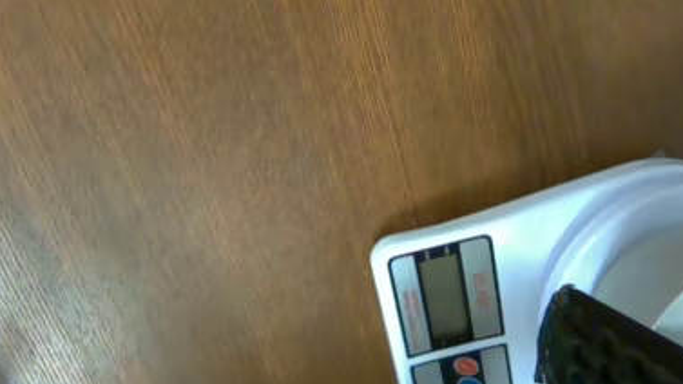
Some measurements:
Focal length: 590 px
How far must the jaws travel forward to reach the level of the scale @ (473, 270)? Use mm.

Looks like 172 mm.

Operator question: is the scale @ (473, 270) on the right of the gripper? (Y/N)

Y.

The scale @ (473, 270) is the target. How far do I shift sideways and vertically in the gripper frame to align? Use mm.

Go 106 mm right and 143 mm down.

